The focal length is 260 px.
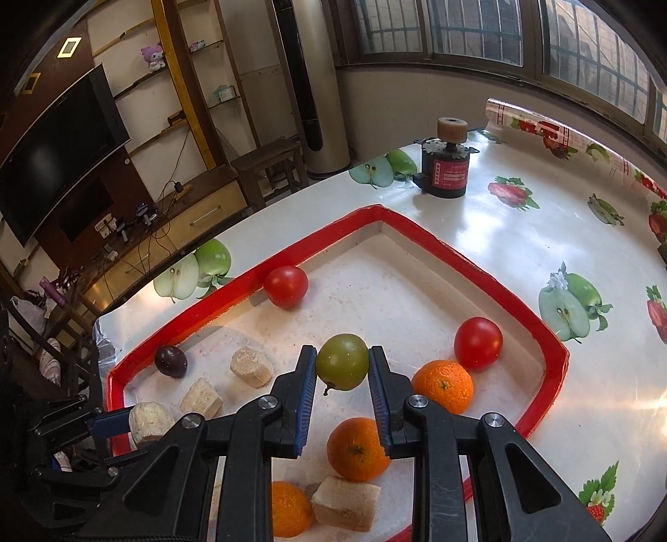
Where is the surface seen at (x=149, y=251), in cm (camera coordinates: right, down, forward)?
(-122.3, -22.8, 130.3)

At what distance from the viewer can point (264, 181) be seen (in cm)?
180.4

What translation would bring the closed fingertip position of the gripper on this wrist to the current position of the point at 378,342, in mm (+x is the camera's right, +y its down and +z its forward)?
(25, 1, 43)

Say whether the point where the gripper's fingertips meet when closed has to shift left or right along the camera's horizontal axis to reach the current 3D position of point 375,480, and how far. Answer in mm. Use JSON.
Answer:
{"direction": "right", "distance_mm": 19}

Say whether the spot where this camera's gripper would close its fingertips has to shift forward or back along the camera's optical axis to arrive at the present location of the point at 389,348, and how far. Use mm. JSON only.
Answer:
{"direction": "forward", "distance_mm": 38}

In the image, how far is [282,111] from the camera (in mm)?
1620

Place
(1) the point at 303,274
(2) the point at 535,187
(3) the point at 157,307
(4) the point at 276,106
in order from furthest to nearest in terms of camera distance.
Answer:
1. (4) the point at 276,106
2. (2) the point at 535,187
3. (3) the point at 157,307
4. (1) the point at 303,274

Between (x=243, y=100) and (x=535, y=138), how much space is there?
1.786 metres

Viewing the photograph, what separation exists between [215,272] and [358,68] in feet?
6.153

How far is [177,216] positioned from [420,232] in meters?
1.623

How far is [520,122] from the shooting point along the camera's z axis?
285mm

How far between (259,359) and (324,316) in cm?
5.9

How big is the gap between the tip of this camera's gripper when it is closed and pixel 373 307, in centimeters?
6.9

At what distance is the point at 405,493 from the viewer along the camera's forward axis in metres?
0.107

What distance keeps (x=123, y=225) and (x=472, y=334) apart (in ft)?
6.463

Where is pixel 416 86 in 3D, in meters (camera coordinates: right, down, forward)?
(0.450, -1.184, 1.118)

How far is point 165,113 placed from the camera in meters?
1.163

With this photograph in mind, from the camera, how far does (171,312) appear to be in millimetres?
216

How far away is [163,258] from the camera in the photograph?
55.12 inches

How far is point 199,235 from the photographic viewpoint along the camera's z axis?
1.511m

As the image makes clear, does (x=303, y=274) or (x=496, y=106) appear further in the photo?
(x=496, y=106)

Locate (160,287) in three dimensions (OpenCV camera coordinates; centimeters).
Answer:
(-19.0, 0.1, 22.4)

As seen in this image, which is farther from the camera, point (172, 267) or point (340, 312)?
point (172, 267)

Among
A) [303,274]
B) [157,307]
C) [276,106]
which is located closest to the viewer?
[303,274]

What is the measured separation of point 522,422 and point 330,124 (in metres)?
1.953

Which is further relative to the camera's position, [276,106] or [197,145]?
[276,106]

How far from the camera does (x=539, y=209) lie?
23.9cm
